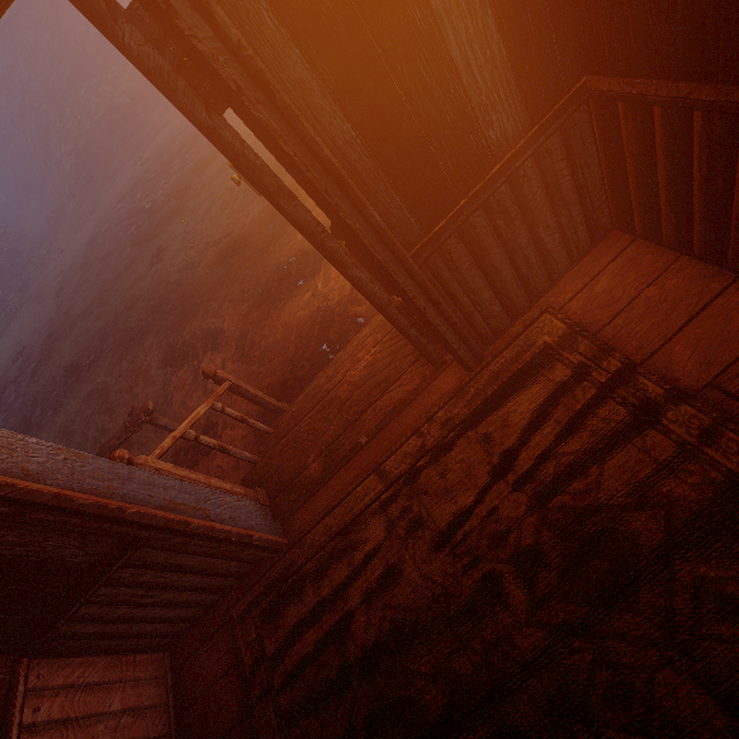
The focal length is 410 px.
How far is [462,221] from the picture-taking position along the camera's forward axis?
68.4 inches

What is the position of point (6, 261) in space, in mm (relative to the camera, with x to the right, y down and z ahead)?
(-21298, -6348, 23331)

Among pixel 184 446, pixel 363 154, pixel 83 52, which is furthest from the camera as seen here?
pixel 83 52

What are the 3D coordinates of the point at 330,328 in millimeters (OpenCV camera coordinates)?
(-470, -487, 4794)

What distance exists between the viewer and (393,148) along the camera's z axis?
146cm

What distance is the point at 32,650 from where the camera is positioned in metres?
2.08

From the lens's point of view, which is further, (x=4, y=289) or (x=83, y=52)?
(x=83, y=52)

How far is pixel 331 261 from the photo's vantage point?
5.65 ft

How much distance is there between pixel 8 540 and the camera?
5.54 ft

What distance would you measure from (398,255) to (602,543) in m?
1.40

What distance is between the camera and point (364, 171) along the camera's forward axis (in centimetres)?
146

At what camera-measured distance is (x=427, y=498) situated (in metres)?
2.12

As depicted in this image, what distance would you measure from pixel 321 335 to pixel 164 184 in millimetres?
11732

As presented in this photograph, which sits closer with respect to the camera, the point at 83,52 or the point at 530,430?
the point at 530,430

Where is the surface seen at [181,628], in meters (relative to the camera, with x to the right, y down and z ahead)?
(-1.18, 1.63, 2.59)

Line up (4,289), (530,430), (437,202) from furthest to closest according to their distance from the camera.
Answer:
1. (4,289)
2. (530,430)
3. (437,202)

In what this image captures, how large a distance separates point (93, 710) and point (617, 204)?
148 inches

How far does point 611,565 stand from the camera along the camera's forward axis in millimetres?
1585

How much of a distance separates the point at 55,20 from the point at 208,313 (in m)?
30.6

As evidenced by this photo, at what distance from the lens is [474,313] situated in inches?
83.3

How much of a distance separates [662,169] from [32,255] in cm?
2965

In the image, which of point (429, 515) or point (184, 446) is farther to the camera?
point (184, 446)

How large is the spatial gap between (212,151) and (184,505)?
1226 cm
